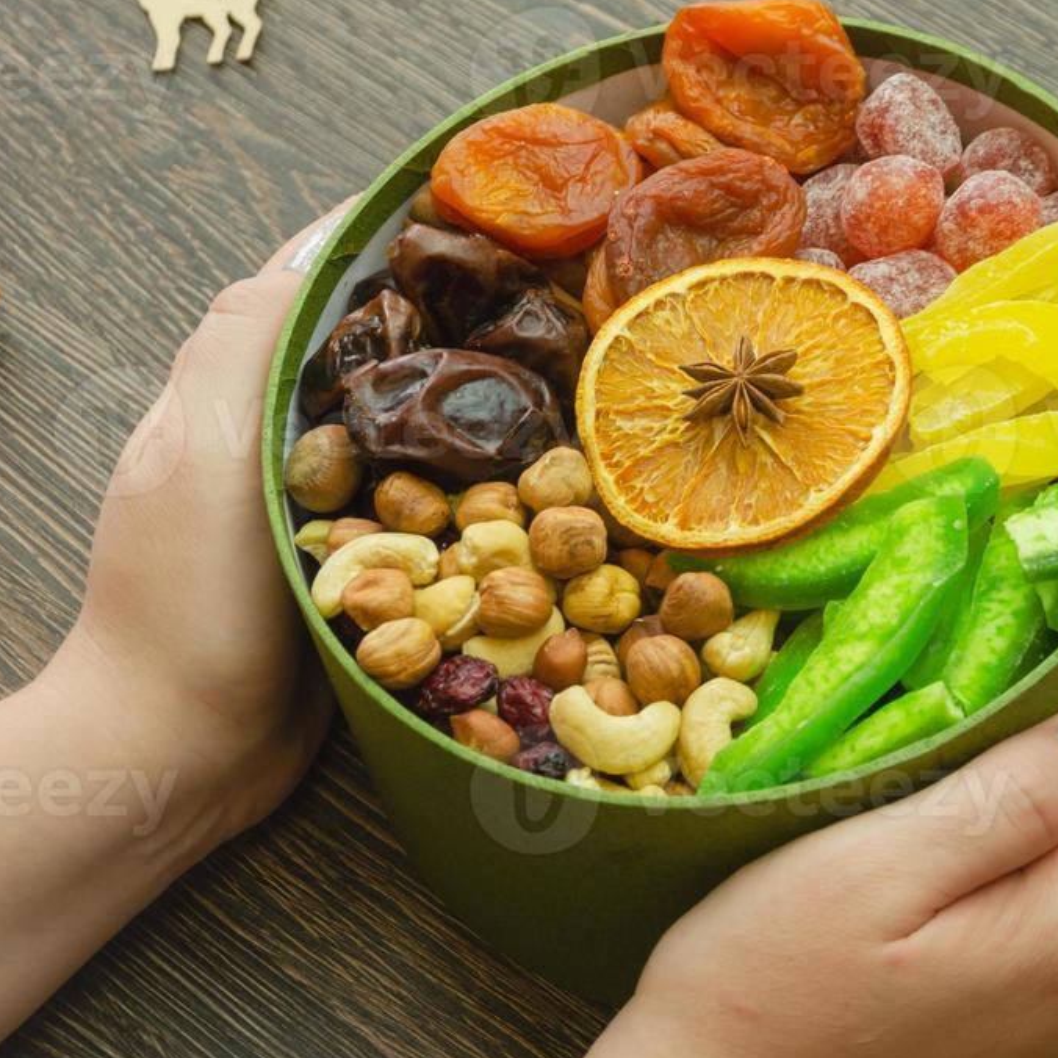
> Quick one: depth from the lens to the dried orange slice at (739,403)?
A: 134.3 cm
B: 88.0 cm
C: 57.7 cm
C
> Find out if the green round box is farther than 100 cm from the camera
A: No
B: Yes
A
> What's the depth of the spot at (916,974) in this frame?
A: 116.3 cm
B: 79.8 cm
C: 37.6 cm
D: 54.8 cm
D
